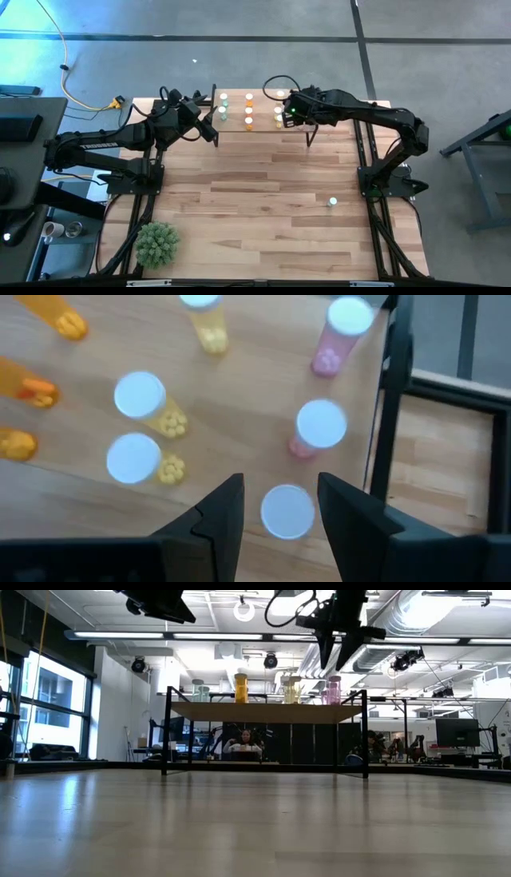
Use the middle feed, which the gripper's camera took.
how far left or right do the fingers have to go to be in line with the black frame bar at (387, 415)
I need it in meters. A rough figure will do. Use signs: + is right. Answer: 0.07
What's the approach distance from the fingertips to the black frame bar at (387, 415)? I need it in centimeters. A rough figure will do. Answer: 7
